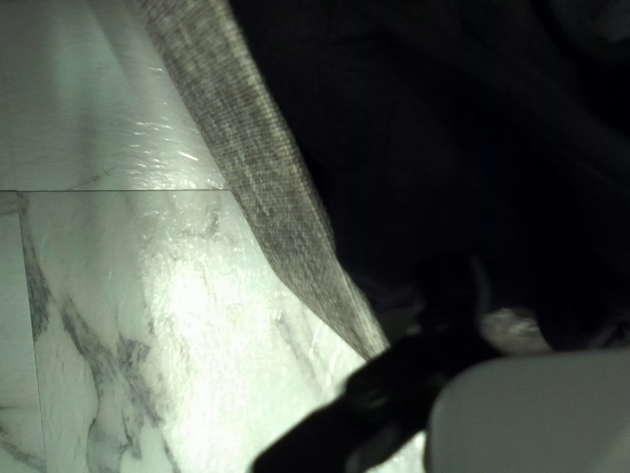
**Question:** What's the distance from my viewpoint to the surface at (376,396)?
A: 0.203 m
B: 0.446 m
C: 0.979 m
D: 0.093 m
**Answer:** D

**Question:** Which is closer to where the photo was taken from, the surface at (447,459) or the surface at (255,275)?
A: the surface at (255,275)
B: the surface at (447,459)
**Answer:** B

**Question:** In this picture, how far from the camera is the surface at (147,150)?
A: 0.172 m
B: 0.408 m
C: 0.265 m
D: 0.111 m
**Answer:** C

